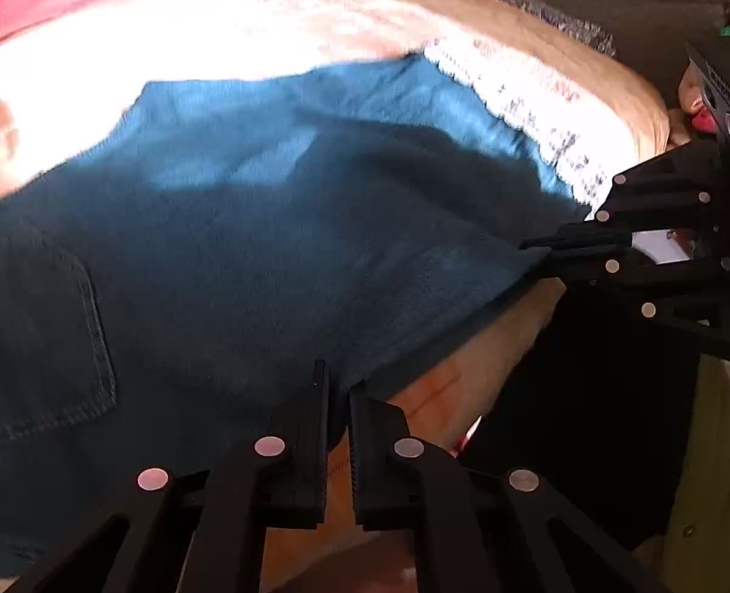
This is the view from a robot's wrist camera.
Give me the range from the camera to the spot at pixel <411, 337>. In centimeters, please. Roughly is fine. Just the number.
14
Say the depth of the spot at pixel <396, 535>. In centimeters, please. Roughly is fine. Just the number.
11
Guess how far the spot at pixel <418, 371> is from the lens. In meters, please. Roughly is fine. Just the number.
0.14
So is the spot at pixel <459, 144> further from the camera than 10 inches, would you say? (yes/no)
no
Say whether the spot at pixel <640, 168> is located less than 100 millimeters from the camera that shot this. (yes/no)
no
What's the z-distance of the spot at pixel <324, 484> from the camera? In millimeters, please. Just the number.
72
